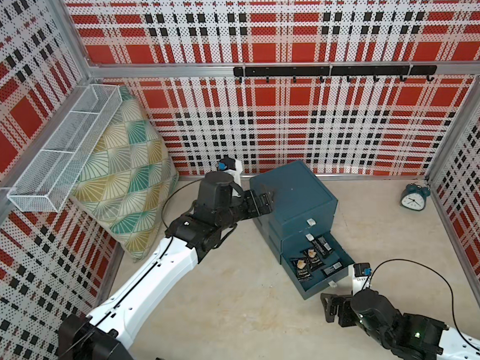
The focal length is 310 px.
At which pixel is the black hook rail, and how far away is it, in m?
(376, 71), 0.903 m
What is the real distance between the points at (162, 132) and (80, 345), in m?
0.843
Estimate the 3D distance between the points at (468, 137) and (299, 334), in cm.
87.1
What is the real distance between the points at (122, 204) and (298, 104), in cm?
65.2
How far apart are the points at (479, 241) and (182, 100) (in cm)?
108.3
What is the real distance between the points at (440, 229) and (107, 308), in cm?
104.9
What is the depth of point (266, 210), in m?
0.690
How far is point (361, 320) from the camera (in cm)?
60.1
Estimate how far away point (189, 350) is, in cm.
83.4
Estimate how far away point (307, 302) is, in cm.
93.1
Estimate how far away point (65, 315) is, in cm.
83.2
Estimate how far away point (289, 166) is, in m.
0.962
